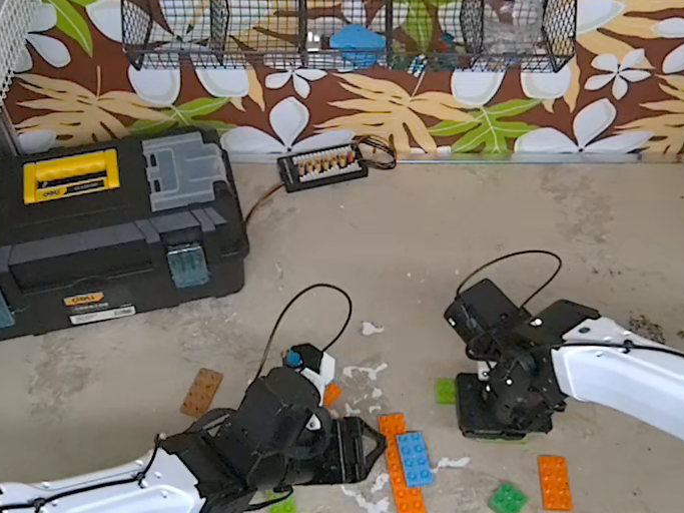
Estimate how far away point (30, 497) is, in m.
0.492
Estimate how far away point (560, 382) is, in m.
0.641
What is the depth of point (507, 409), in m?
0.762
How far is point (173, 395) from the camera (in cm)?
95.6
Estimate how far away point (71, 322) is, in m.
1.004
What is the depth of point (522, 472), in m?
0.901
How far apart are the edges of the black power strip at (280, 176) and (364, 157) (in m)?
0.143
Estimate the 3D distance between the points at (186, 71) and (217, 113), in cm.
9.6
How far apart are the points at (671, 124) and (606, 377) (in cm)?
78.2
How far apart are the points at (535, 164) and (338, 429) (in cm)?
66.4
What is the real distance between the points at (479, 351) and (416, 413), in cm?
23.4
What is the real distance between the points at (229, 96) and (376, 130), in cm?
24.8
